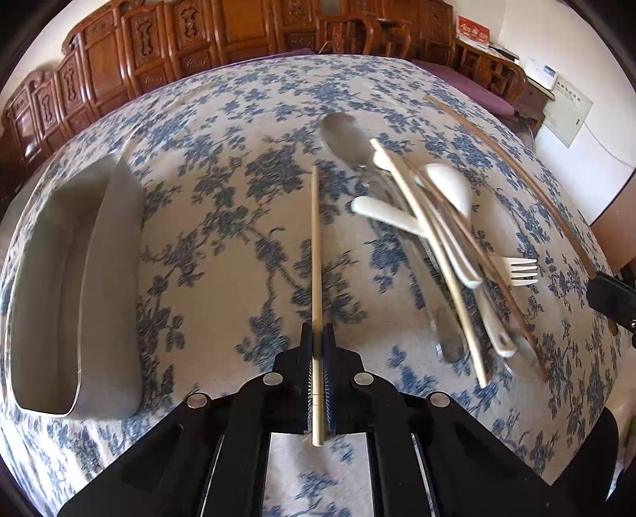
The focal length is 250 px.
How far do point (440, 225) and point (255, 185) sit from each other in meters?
0.142

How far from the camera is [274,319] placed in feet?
0.439

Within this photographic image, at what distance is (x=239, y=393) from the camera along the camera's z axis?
70 mm

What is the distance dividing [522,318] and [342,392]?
148 millimetres

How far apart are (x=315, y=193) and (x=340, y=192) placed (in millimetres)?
20

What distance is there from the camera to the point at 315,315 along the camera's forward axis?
130mm

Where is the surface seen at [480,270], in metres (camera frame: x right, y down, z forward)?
(0.114, 0.000, 0.144)

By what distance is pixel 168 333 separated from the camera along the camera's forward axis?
12.7 cm

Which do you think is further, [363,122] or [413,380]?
[363,122]

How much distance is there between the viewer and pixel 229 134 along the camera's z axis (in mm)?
225

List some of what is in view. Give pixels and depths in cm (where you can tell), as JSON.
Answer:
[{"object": "metal spoon", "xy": [341, 137], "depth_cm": 16.8}, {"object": "grey tray", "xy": [55, 286]}, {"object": "white plastic fork", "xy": [520, 271], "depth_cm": 14.0}, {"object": "light bamboo chopstick", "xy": [316, 247], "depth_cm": 15.4}, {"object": "white ladle spoon", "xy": [448, 185], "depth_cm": 16.0}]

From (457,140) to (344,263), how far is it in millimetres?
238

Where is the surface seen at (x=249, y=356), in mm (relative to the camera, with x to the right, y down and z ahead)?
(-37, 47, 124)

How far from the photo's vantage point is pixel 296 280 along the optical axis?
0.145 m

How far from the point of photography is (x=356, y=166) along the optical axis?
0.174 meters

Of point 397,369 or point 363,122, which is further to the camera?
point 363,122

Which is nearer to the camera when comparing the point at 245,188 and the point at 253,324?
the point at 253,324

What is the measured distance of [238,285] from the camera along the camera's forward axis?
143mm
